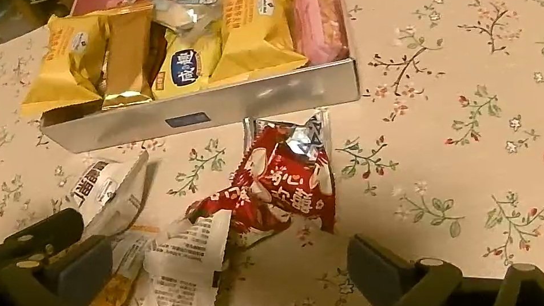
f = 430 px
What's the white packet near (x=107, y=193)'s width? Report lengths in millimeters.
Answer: A gripper closing on the white packet near (x=107, y=193) needs an opening of about 52 millimetres.
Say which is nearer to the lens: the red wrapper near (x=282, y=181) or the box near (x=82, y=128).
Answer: Measured from the camera, the closer of the red wrapper near (x=282, y=181) and the box near (x=82, y=128) is the red wrapper.
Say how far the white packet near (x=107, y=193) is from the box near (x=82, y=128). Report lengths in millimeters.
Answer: The estimated distance from the box near (x=82, y=128) to the white packet near (x=107, y=193) is 69 millimetres.
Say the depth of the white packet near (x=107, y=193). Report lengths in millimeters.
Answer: The camera sees the white packet near (x=107, y=193) at a depth of 291 millimetres.
